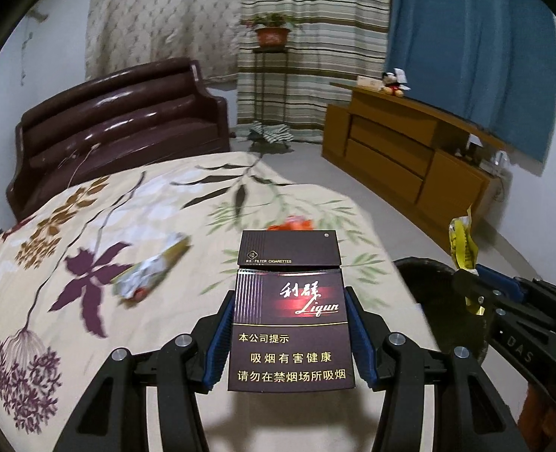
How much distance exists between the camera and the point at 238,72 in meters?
1.920

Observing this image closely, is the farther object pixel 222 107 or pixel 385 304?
pixel 222 107

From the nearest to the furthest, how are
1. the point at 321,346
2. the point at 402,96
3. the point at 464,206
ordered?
the point at 321,346 < the point at 464,206 < the point at 402,96

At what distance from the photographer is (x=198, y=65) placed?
1.742 meters

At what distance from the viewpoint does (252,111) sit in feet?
6.789

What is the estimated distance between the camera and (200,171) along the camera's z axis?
0.402 m

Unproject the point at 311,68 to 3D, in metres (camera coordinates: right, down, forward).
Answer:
(0.284, -1.454, 1.744)

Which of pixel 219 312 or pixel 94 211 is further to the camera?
pixel 94 211

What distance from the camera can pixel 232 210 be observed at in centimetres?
28.0

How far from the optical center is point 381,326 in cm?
8.2

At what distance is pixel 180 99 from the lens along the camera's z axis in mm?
1790

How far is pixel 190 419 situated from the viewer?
0.134 ft

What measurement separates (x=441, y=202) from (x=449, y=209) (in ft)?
0.183

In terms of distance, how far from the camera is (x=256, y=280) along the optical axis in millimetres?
113

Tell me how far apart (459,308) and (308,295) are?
0.392 metres

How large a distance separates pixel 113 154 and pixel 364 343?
1.756 m

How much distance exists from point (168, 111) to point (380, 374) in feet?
7.162

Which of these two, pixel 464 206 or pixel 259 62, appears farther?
pixel 259 62

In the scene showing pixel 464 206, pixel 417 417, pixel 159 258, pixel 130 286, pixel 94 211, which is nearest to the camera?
pixel 417 417

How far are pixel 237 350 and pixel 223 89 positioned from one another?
8.240 feet

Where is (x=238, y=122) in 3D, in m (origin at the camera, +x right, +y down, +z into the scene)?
(-0.412, -1.075, 2.205)

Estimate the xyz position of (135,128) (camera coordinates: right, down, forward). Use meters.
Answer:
(-1.199, -0.831, 1.548)

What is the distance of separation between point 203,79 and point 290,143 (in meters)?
1.131
